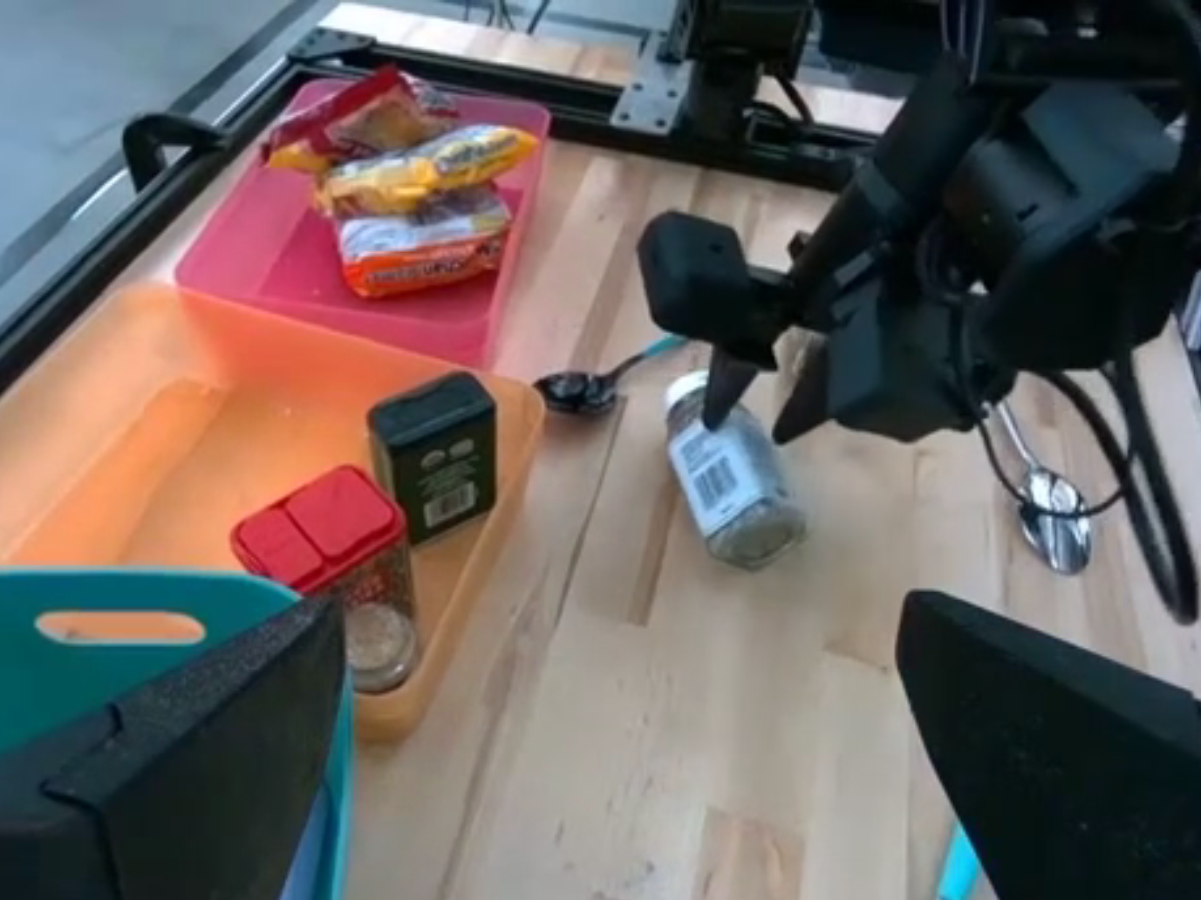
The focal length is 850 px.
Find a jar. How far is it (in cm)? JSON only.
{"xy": [747, 514], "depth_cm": 42.6}
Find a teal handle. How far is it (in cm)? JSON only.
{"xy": [956, 888], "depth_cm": 34.9}
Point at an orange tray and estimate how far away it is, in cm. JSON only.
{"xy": [189, 406], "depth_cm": 50.4}
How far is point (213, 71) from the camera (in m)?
2.574
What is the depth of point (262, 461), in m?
0.482
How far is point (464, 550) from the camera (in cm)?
45.3
